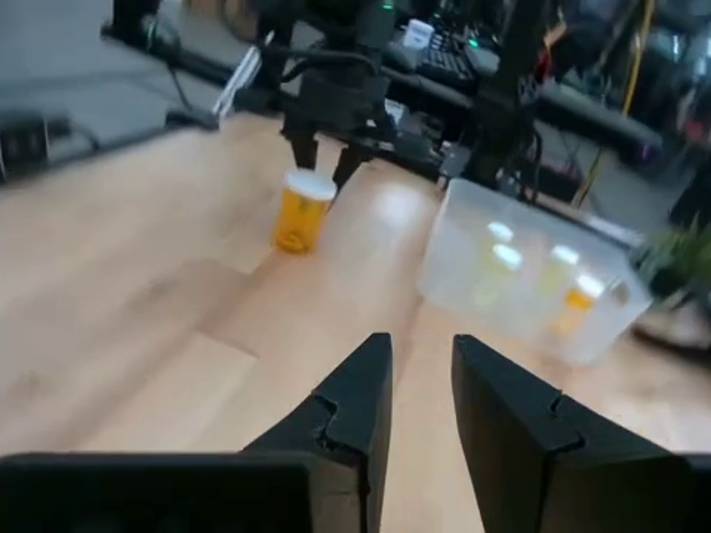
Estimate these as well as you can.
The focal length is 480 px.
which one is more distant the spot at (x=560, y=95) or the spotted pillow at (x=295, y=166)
no spotted pillow visible

